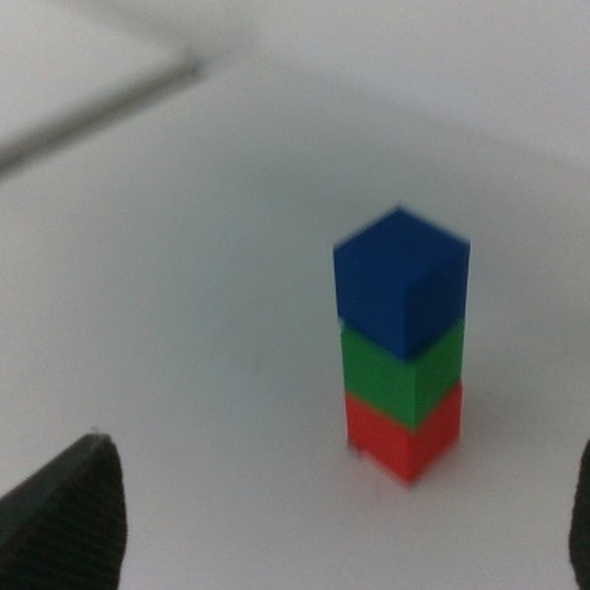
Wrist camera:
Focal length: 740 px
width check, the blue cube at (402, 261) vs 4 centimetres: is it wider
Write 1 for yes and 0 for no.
1
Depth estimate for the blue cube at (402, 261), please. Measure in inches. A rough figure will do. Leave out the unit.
14
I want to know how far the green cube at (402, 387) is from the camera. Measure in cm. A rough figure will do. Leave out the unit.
40
